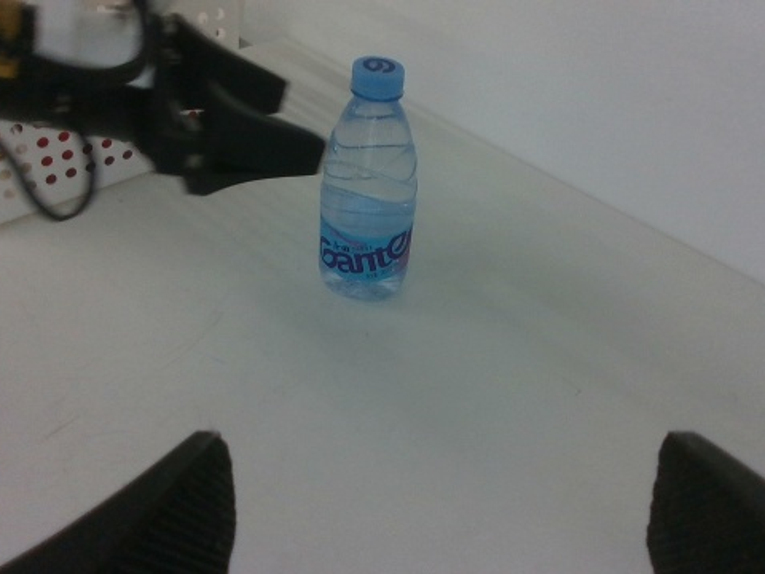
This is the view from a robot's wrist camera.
**State the distance between the gripper fingertips and the blue cap @ (380, 74).
A: 40.4 in
B: 13.1 in
C: 23.0 in**
B

**State the distance between the gripper fingertips and the blue label @ (365, 260).
A: 53.8 in
B: 28.3 in
C: 14.9 in
D: 7.8 in**
C

**State the distance between the gripper fingertips and the bottle @ (368, 180).
A: 6.7 in
B: 13.9 in**
B

